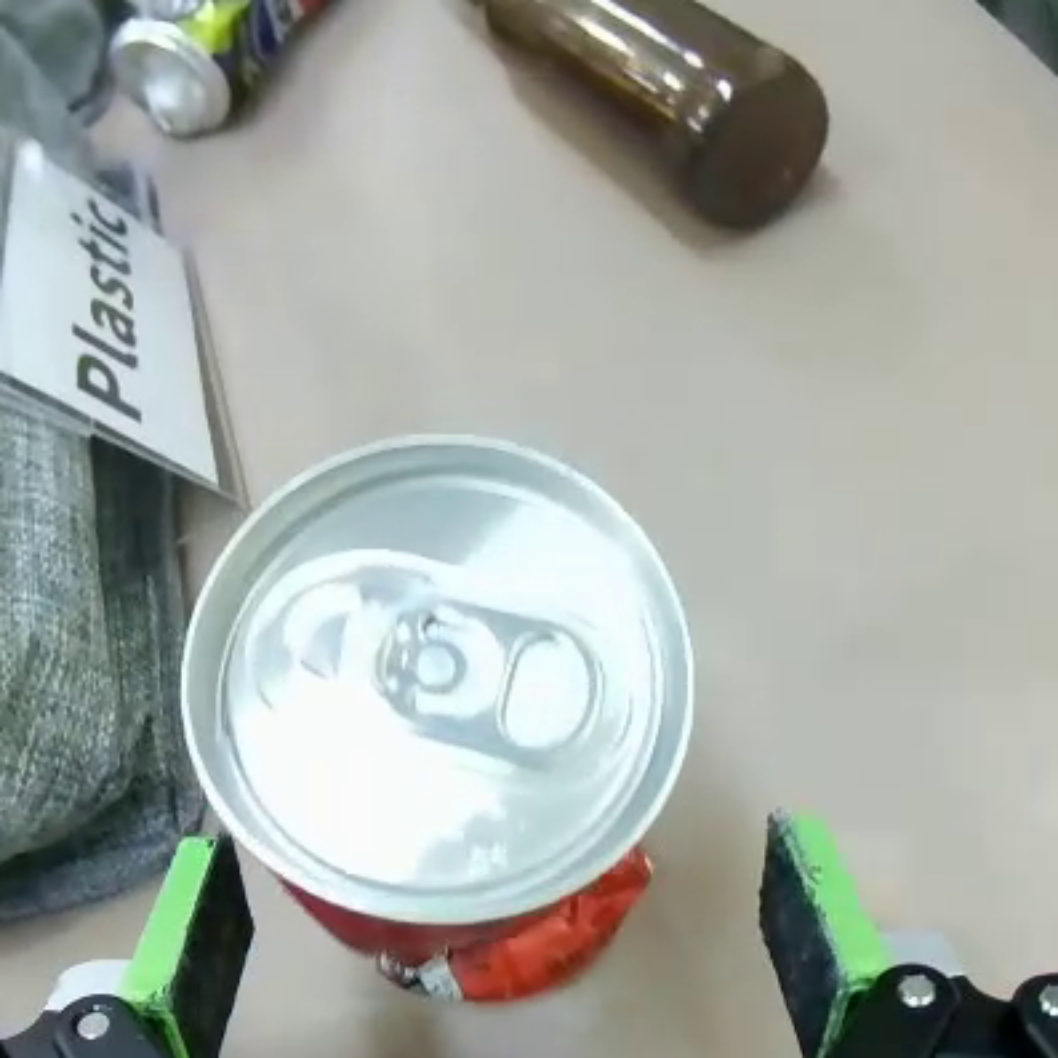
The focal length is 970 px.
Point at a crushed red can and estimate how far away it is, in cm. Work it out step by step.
Location: (435, 696)
Edges: (212, 798), (669, 582)
Size in the image = sqrt((669 - 212)**2 + (798 - 582)**2) = 505 px
Actual size ~ 5.1 cm
Distance = focal length * actual size / size in the image = 970 * 5.1 / 505 = 9.8 cm
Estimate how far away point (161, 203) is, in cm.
33.7
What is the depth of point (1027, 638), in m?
0.193
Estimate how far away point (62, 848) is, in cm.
22.2
